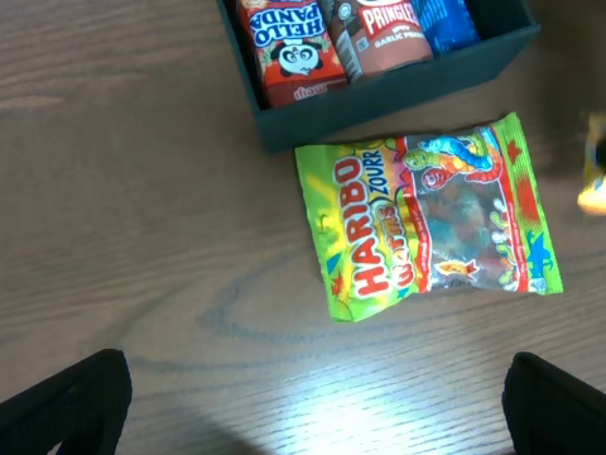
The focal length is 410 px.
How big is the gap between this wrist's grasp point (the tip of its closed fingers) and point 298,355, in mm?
237

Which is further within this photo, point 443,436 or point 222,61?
point 222,61

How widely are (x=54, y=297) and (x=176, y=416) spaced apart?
137 mm

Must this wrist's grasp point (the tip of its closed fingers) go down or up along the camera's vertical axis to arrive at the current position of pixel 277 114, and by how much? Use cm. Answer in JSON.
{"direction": "up", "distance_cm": 10.8}

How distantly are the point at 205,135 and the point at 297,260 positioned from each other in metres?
0.13

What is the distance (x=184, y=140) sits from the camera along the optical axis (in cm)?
34.7

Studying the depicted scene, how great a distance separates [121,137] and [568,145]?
37.5 cm

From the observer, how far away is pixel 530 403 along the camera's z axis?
83 millimetres

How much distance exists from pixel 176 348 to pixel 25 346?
122mm

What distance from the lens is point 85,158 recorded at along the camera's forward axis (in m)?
0.35

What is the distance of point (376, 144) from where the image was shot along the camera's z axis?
1.049 feet

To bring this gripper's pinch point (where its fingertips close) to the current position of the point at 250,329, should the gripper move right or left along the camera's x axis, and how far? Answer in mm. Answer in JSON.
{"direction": "left", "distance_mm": 43}

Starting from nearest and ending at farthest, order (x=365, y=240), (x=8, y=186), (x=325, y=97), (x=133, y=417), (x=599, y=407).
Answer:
(x=599, y=407)
(x=325, y=97)
(x=365, y=240)
(x=133, y=417)
(x=8, y=186)

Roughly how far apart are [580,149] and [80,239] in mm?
421

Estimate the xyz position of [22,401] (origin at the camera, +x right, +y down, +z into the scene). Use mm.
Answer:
(-46, 29, 68)

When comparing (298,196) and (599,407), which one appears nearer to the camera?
(599,407)

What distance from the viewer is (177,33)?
1.181ft

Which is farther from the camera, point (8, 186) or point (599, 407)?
point (8, 186)

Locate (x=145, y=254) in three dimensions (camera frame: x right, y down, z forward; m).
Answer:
(-0.128, 0.022, 0.337)

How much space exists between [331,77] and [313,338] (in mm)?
198

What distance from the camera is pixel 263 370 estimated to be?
1.056 feet

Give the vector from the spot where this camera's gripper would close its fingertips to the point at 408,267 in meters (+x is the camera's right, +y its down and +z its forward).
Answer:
(0.073, -0.006, 0.194)

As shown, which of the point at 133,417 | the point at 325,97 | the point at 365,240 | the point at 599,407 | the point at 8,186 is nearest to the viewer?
the point at 599,407

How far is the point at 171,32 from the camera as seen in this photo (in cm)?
36.0

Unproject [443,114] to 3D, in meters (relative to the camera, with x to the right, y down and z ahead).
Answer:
(0.118, -0.095, 0.341)

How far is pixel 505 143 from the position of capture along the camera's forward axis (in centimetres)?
32.0

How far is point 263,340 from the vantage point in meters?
0.33
